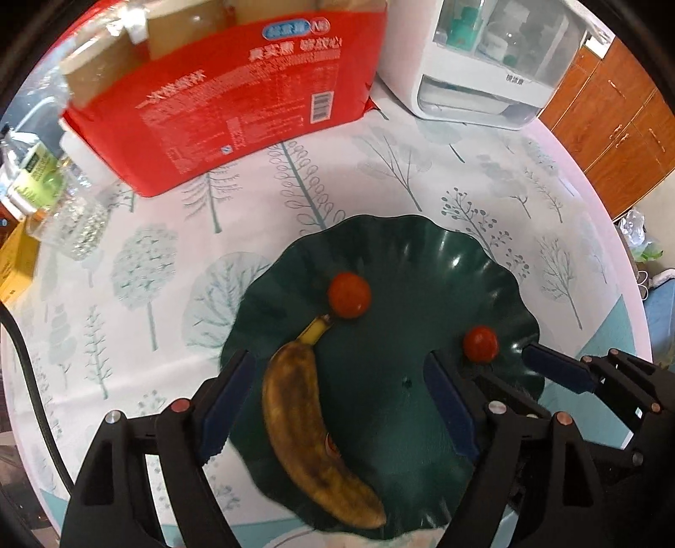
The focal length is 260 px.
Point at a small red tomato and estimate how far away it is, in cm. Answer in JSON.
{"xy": [350, 297], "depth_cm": 16.5}
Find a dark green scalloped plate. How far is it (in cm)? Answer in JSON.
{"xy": [434, 282], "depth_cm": 18.5}
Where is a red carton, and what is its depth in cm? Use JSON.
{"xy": [247, 88], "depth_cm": 15.2}
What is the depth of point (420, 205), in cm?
22.2
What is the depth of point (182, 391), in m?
0.162
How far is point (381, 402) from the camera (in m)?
0.163
